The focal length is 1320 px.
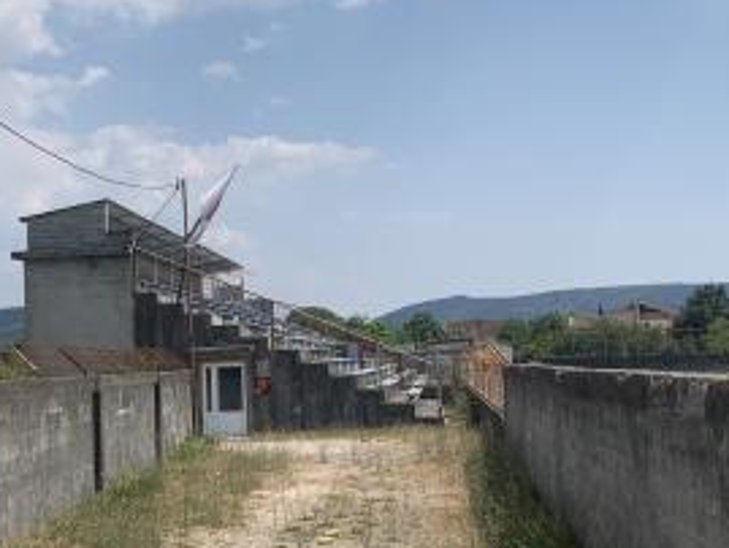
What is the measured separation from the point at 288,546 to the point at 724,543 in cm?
715

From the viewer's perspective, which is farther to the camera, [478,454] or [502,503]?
[478,454]

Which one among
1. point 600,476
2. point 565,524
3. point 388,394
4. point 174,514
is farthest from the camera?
point 388,394

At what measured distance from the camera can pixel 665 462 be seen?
6.98 meters

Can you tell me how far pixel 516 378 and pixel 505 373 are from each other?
2346mm

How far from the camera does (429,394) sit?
32.6m

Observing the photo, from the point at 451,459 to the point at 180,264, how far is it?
16340 millimetres

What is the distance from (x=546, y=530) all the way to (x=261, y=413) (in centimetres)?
1817

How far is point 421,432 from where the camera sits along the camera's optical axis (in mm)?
26134

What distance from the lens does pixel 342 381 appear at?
28969mm

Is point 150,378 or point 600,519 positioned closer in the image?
point 600,519

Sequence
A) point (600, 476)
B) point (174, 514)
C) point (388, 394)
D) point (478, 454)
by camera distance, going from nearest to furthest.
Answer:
point (600, 476) → point (174, 514) → point (478, 454) → point (388, 394)

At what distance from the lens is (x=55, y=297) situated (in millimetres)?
31909

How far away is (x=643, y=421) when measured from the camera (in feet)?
25.2

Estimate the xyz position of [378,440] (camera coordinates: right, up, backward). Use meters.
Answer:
(0.24, -3.11, -24.58)

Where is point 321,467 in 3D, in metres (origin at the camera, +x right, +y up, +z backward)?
(-0.66, -2.92, -19.81)

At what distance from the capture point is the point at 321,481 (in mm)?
17870

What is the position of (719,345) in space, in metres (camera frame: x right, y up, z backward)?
(14.58, -3.00, -55.79)

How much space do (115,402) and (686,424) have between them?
1220 centimetres

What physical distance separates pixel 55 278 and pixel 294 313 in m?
5.92

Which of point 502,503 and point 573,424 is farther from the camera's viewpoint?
point 502,503

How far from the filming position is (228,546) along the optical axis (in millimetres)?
12296

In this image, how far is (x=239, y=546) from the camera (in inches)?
484
